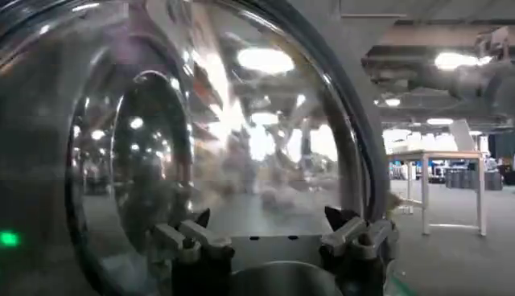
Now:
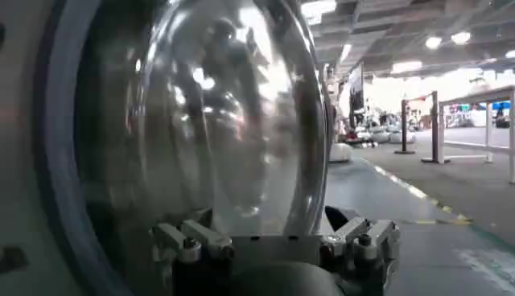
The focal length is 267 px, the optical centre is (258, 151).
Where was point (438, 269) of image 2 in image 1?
out of view
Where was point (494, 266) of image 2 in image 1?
out of view
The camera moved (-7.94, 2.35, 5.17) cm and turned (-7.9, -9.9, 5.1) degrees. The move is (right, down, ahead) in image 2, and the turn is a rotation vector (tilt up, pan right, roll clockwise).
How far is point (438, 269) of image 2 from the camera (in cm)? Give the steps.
In image 1: out of view, so can't triangulate
Depth ≈ 104.9 cm
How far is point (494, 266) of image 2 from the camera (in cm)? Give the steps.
In image 1: out of view, so can't triangulate
Depth ≈ 103.6 cm
